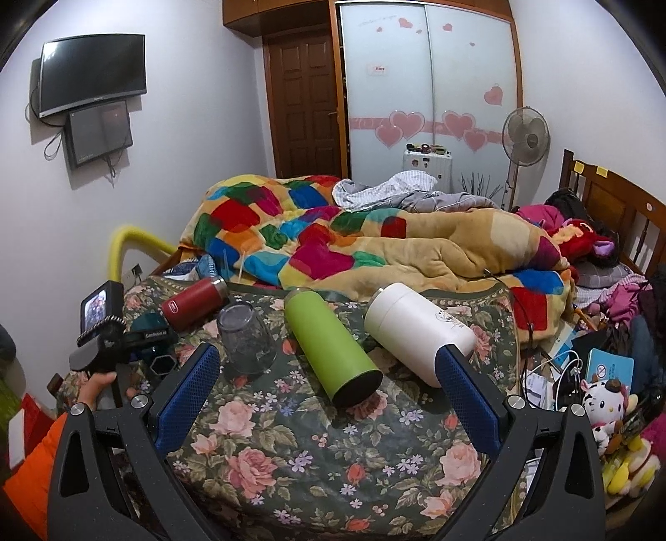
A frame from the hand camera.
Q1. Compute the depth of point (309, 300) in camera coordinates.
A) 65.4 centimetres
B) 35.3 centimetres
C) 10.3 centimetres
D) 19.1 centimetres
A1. B

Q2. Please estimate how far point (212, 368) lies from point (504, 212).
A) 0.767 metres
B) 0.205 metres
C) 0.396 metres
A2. A

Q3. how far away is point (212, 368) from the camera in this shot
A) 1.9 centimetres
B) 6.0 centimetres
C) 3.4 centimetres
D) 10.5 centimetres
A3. D

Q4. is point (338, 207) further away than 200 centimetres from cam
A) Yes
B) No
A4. B

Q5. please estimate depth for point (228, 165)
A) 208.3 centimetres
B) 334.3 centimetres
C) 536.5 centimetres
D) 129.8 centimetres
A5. A

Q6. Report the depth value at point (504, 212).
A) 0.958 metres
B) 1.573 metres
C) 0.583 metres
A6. C

